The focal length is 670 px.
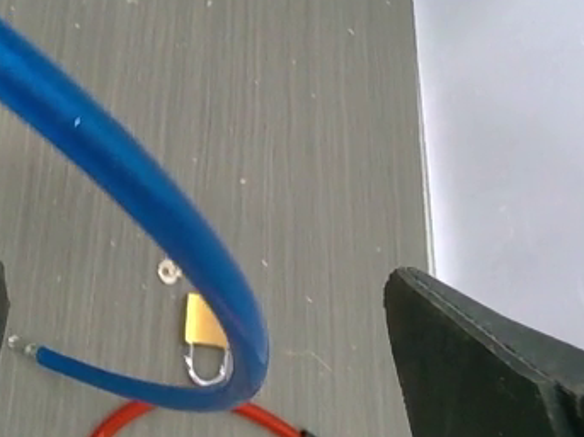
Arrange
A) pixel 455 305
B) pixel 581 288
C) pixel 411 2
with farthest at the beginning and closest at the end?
pixel 411 2 → pixel 581 288 → pixel 455 305

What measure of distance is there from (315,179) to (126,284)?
237 millimetres

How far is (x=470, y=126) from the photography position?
76.8 cm

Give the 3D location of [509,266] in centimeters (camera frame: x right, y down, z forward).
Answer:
(21.2, 4.6, 69.3)

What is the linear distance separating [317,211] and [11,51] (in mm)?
566

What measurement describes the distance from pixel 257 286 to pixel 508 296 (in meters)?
0.256

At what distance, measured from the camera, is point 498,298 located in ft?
2.283

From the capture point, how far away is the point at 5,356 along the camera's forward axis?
45.0 centimetres

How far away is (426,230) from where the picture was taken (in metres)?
0.756

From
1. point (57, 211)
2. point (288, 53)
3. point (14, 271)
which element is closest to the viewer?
point (14, 271)

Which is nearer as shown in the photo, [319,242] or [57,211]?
[57,211]

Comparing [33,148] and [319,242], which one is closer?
[33,148]

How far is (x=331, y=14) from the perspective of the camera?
766 mm

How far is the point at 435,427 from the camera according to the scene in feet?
0.409

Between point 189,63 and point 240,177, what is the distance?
119 millimetres

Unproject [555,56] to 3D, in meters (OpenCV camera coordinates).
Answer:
(0.262, -0.163, 0.702)

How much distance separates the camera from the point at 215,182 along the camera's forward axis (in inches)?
23.69

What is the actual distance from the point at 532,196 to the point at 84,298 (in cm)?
44.3

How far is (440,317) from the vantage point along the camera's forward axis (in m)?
0.122

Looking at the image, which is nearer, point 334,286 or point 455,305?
point 455,305

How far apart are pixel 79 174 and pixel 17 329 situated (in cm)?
13.3

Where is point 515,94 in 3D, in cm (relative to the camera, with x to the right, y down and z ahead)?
(23.1, -13.1, 73.2)

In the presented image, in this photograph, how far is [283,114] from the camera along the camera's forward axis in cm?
67.6
